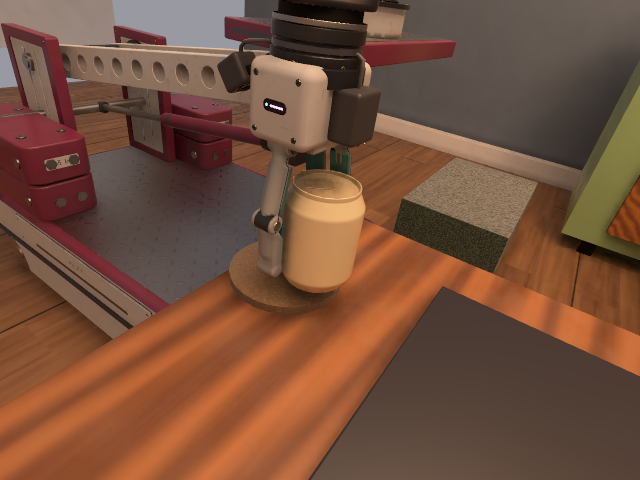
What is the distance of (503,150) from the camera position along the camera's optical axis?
2.119 metres

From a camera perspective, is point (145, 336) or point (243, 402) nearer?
point (243, 402)

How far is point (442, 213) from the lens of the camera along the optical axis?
1136 mm

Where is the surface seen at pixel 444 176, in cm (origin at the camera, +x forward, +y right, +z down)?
(139.1, 44.5, -22.7)

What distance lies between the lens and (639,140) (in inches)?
47.81

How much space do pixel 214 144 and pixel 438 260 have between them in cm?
80.2

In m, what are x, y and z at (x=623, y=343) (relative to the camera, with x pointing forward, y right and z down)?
(0.363, 0.283, 0.097)

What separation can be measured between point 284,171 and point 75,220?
2.329 ft

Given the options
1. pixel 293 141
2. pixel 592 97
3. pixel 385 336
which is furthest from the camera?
pixel 592 97

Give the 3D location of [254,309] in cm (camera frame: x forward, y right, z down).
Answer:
(34.0, -5.7, 6.1)

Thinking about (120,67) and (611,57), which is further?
(611,57)

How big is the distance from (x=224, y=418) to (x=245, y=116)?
2356mm

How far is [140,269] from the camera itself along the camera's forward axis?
27.43 inches

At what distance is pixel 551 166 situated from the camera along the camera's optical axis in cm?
200.8

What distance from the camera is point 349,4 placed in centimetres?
22.9

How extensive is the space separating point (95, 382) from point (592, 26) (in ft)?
7.562

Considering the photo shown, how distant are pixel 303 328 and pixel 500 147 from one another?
2.177 metres

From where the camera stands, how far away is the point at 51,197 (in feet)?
2.501

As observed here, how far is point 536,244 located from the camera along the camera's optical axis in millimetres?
1469

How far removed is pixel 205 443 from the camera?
23.7 cm

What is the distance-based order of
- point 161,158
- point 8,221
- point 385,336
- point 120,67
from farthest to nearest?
1. point 161,158
2. point 8,221
3. point 120,67
4. point 385,336

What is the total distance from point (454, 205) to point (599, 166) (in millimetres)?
549

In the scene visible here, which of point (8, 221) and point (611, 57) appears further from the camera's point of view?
point (611, 57)
